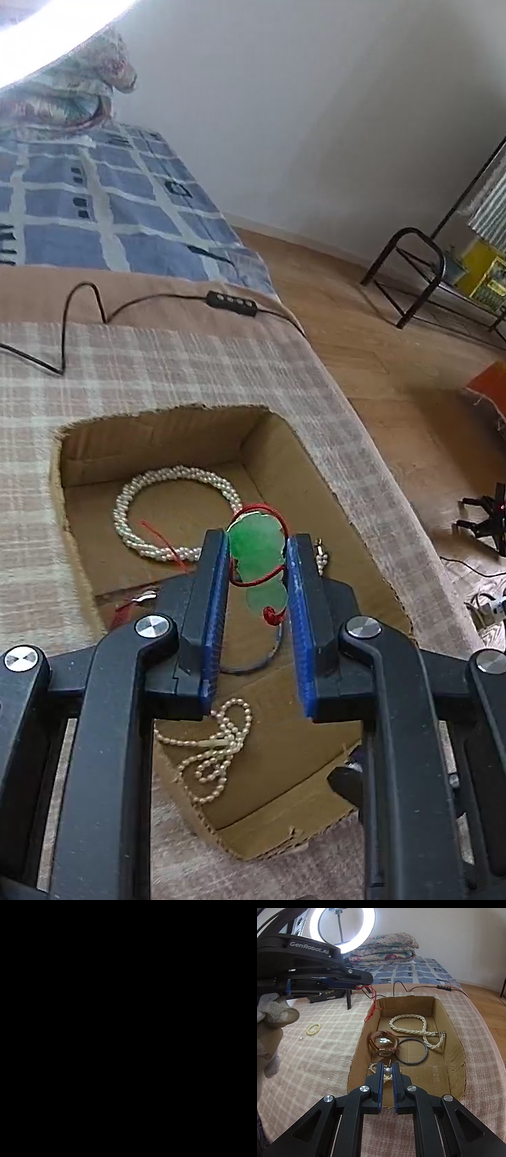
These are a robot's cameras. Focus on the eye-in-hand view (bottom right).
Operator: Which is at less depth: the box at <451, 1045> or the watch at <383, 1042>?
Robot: the box
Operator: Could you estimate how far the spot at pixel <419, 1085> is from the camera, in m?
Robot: around 0.182 m
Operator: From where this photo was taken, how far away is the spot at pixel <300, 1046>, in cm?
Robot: around 31.5 cm
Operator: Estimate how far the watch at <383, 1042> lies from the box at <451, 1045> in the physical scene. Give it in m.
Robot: around 0.149 m
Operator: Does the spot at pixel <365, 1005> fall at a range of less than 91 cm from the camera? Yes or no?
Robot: yes
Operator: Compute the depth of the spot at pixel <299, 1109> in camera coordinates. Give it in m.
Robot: around 0.169 m
